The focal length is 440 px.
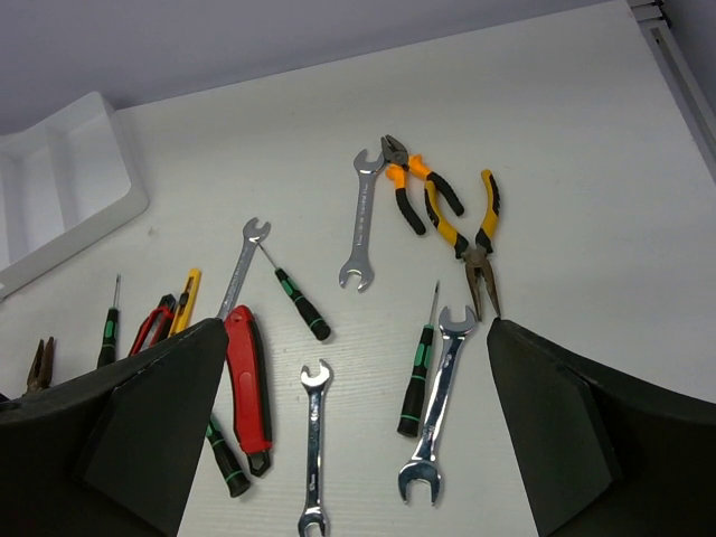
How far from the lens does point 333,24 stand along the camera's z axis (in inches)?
23.42

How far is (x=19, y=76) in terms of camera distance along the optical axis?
2.197 ft

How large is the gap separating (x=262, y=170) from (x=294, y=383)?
0.278 m

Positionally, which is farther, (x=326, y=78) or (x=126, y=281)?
(x=326, y=78)

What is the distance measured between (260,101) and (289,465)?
1.581ft

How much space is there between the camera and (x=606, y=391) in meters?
0.081

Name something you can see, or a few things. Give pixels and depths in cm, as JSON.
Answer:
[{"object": "orange-handled pliers", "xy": [420, 167], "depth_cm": 48.1}, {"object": "long wrench", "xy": [360, 218], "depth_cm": 48.1}]

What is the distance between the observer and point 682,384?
0.332 m

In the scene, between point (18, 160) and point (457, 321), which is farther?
point (18, 160)

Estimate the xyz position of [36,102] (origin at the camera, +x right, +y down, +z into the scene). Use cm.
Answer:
(-51.9, -26.9, 71.1)

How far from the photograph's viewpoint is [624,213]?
40.8cm

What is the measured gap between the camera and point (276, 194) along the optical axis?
531 millimetres

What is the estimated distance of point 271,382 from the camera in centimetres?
41.9

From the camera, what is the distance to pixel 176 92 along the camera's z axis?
693 mm

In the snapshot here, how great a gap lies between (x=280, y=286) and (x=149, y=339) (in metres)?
0.152

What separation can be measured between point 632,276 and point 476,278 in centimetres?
13.2

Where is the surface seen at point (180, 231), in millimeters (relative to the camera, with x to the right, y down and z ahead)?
(-214, -44, 543)

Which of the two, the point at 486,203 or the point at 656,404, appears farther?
the point at 486,203
